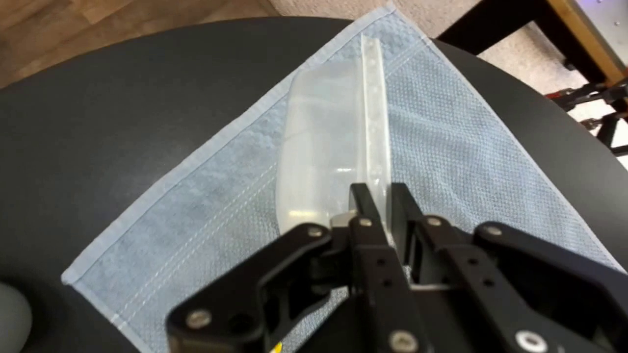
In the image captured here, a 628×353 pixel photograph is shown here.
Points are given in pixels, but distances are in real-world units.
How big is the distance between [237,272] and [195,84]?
270 millimetres

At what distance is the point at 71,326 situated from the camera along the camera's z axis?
28.3 centimetres

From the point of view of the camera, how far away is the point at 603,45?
460mm

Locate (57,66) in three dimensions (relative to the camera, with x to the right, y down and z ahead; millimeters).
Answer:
(-219, -93, 304)

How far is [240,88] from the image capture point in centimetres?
33.9

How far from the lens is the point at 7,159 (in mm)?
286

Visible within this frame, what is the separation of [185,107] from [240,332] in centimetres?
27.6

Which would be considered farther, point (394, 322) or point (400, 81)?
point (400, 81)

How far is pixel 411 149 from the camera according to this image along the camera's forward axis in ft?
1.223

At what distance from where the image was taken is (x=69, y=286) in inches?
11.25

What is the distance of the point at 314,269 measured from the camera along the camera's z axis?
0.392 feet

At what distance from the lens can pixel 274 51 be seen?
350mm

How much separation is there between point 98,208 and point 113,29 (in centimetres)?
93.6

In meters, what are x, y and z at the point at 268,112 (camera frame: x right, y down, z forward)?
(-0.046, -0.061, 0.340)

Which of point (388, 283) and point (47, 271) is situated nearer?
point (388, 283)

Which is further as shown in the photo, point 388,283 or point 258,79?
point 258,79

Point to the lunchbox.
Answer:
(324, 132)

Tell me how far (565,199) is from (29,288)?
1.735 ft
